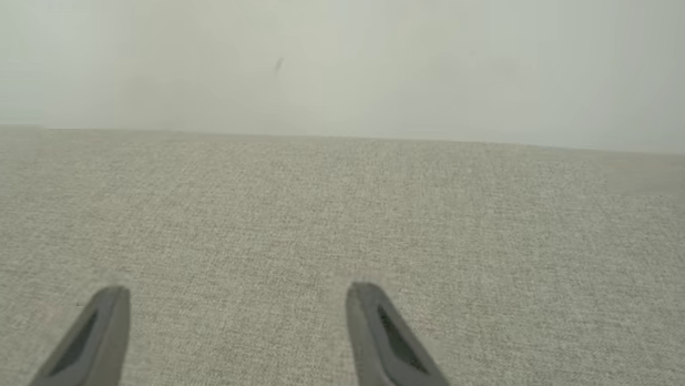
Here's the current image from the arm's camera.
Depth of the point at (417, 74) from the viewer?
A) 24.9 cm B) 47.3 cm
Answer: B) 47.3 cm
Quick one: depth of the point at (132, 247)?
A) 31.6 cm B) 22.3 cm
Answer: B) 22.3 cm
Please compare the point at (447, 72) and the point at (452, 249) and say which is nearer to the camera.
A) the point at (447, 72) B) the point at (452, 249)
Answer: B) the point at (452, 249)
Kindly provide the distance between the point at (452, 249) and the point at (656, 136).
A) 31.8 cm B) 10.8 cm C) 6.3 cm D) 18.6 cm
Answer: A) 31.8 cm
